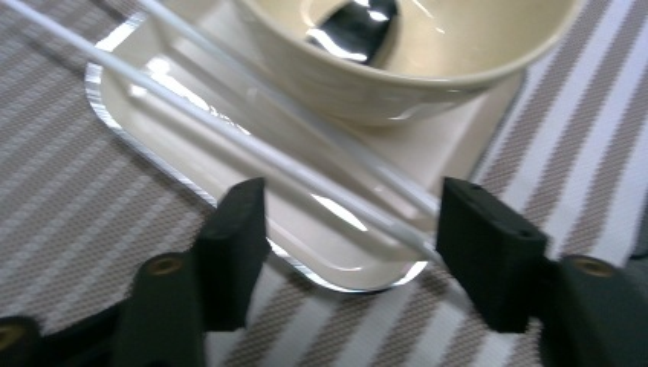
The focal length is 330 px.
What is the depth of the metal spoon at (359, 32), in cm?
13.1
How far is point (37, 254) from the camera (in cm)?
12.6
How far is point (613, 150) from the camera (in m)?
0.166
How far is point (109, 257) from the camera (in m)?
0.128
